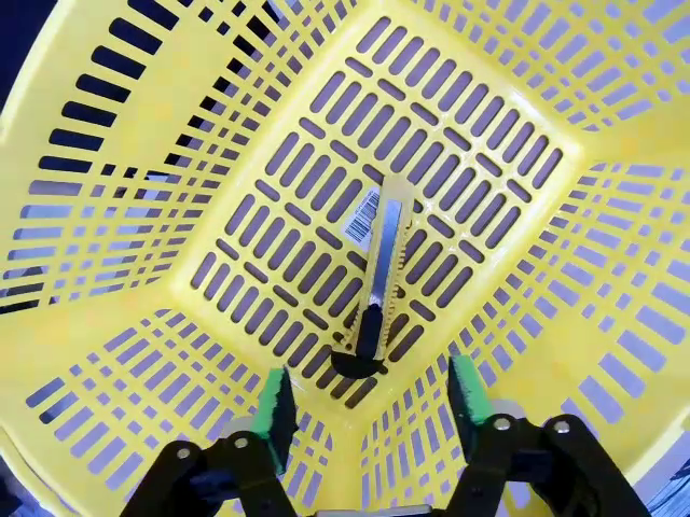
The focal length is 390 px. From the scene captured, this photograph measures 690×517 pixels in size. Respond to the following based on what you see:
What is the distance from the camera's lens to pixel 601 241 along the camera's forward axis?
173mm

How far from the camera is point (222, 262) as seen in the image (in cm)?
28.1

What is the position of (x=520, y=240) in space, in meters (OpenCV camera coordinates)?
(0.121, -0.015, 0.249)

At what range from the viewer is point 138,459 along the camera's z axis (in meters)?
0.168

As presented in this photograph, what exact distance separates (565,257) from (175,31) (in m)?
0.225

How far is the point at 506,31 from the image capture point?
0.608 ft

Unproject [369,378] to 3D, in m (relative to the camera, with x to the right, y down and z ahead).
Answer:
(0.019, 0.087, 0.283)

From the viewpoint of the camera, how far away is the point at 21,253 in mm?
133

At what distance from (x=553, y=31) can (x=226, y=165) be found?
0.703 feet

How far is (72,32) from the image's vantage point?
9.1 cm

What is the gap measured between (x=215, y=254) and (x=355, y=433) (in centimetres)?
17.3

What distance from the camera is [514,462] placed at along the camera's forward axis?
0.289 ft

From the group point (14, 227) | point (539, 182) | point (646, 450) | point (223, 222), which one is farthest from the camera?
point (223, 222)

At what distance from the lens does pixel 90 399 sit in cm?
17.5

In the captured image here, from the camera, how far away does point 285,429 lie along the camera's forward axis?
0.410ft

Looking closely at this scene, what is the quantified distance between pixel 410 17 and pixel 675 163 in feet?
0.633

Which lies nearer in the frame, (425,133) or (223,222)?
(425,133)

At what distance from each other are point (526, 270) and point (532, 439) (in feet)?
0.512

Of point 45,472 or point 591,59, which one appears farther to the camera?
point 591,59

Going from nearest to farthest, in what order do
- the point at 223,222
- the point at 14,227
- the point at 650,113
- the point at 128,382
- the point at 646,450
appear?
the point at 646,450 → the point at 14,227 → the point at 650,113 → the point at 128,382 → the point at 223,222

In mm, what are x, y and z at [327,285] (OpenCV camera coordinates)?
(-12, 16, 274)

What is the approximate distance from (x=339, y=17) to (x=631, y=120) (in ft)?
0.625
